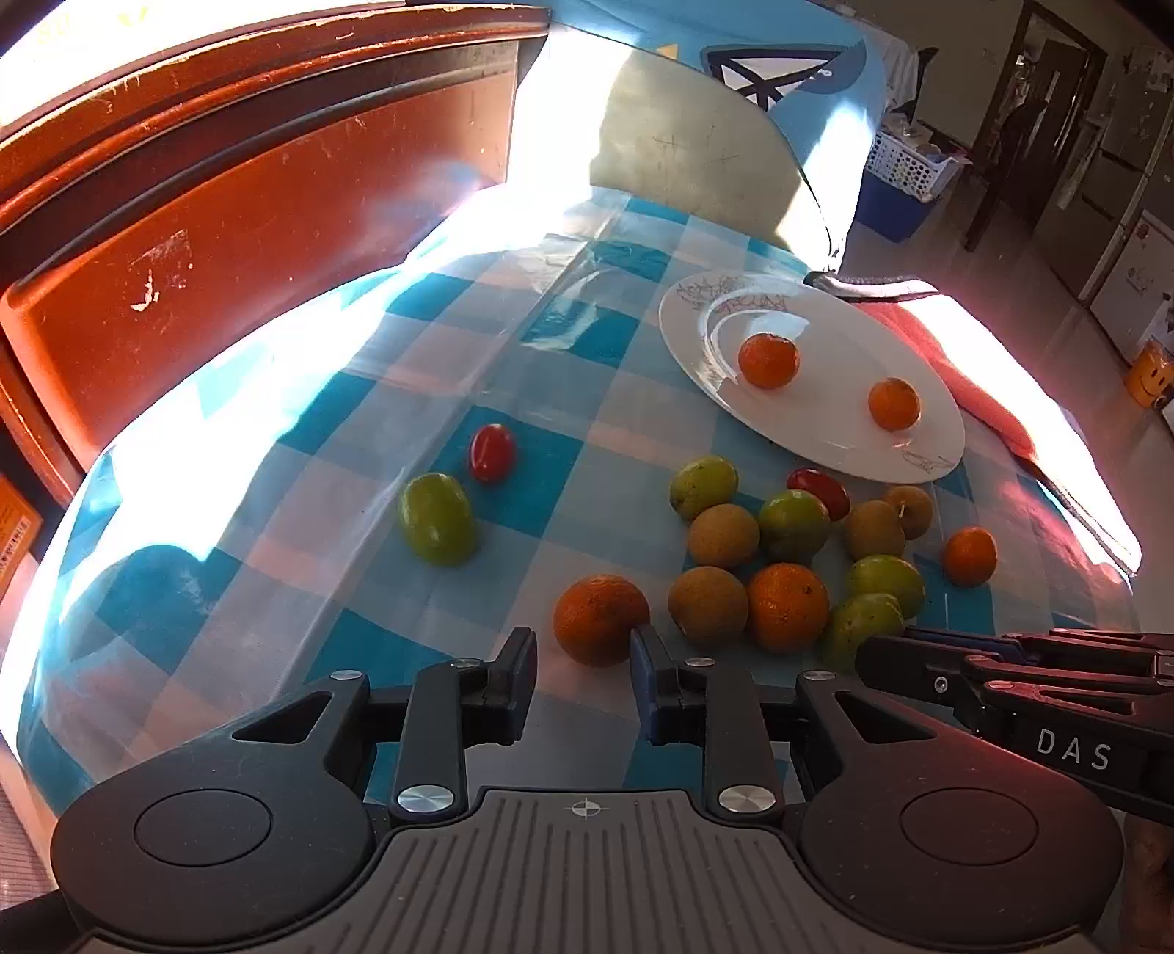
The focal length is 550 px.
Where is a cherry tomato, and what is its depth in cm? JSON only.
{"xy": [492, 453], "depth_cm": 21.9}
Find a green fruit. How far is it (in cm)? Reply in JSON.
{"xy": [439, 519], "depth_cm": 18.8}
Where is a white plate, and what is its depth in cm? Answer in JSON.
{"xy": [844, 423], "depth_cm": 27.7}
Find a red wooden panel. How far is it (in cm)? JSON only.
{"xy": [257, 221], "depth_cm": 20.7}
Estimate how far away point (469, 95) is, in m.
0.320
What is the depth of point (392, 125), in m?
0.264
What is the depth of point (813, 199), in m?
0.389
